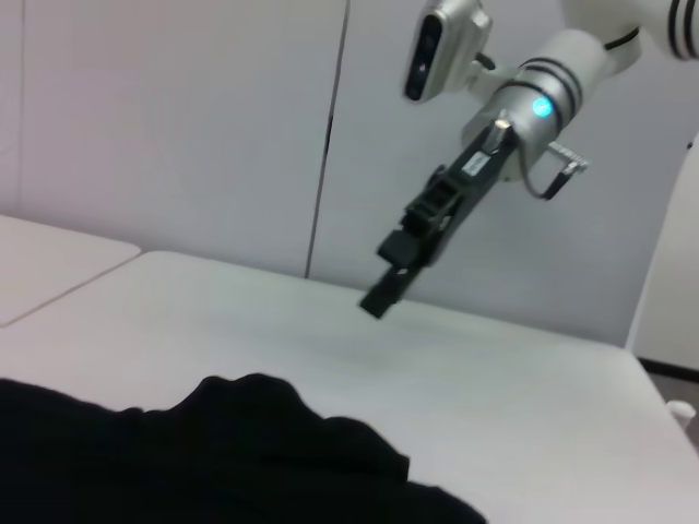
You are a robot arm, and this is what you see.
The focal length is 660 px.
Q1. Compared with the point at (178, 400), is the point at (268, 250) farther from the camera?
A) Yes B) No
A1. A)

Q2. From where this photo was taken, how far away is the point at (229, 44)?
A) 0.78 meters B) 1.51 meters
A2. A)

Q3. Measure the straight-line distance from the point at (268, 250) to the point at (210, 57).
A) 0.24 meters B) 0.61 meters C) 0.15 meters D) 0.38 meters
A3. A)

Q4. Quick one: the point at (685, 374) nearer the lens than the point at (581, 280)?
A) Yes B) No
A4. B)

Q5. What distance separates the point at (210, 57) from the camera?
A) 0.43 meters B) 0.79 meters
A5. B)

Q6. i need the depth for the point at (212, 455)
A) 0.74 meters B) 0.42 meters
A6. B)

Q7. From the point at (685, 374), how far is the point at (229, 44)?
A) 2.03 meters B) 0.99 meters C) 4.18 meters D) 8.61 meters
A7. A)

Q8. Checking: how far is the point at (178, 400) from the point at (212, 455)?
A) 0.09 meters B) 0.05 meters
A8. A)

